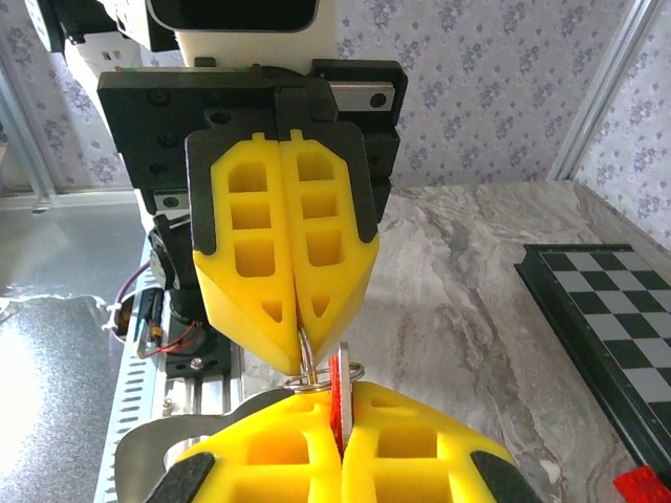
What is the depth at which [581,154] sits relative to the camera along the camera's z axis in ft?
2.866

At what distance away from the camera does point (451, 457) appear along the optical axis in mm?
62

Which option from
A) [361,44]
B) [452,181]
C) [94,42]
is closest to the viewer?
[94,42]

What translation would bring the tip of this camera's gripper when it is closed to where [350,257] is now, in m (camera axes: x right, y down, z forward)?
(0.003, -0.034, 0.018)

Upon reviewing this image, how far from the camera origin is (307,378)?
0.348 ft

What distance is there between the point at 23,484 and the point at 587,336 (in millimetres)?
596

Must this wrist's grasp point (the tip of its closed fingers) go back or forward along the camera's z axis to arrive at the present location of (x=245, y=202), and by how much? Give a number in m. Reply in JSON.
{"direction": "forward", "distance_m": 0.018}

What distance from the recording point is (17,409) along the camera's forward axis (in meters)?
0.407

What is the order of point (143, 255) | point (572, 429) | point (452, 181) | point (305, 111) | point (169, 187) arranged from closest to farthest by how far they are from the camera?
point (305, 111) < point (169, 187) < point (572, 429) < point (143, 255) < point (452, 181)

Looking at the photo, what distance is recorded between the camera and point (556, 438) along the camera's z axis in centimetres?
42.6

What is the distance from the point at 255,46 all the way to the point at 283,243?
7.4 centimetres

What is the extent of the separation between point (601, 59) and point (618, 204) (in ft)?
0.920

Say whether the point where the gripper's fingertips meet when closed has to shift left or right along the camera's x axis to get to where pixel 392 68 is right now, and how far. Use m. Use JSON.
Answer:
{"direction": "right", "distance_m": 0.019}

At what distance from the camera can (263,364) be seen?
1.531 ft

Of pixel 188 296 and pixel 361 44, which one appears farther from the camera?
pixel 361 44

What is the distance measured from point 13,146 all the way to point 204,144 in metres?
0.709

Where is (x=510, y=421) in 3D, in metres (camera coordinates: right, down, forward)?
(0.186, 0.183, 0.437)

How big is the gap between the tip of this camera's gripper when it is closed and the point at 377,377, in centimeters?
39.1

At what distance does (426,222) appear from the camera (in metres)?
0.707

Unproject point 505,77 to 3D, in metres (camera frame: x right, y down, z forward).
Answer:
(0.311, -0.323, 0.748)

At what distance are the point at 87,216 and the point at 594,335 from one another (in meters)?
0.740

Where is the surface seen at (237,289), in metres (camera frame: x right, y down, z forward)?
(-0.025, 0.010, 0.104)

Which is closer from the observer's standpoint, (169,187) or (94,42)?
(169,187)

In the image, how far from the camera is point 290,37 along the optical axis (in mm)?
137

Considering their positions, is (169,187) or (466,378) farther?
(466,378)

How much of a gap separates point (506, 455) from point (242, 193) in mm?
86

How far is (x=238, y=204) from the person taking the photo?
111 mm
